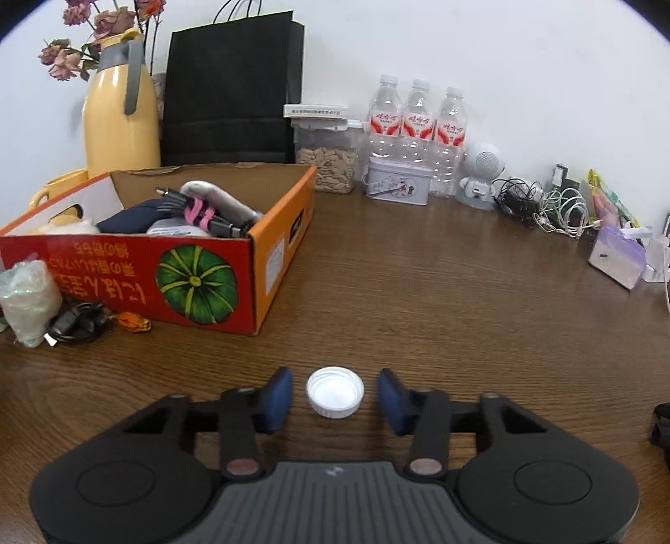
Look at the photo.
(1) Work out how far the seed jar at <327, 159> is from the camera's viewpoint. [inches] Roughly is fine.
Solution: about 18 in
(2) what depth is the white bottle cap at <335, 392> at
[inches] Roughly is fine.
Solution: about 6 in
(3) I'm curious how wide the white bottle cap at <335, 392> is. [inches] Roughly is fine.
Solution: about 1 in
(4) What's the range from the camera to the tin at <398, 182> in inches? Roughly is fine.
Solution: about 19 in
